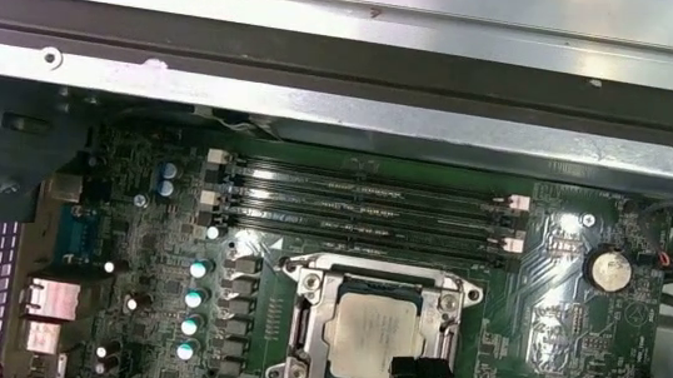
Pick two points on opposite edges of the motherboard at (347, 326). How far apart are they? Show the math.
Physical size ~ 30.1 cm
Edge pixels: (40, 295), (651, 357)
Apparent size = sqrt((651 - 40)**2 + (357 - 295)**2) = 614 px
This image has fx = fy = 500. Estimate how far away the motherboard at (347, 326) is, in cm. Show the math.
Depth = focal length * physical size / apparent size = 500 * 30.1 / 614 = 24.5 cm
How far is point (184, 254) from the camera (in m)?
0.256
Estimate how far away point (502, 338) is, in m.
0.254
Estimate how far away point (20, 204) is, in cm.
21.5
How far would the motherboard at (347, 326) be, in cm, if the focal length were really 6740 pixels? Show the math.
Depth = focal length * physical size / apparent size = 6740 * 30.1 / 614 = 330.4 cm
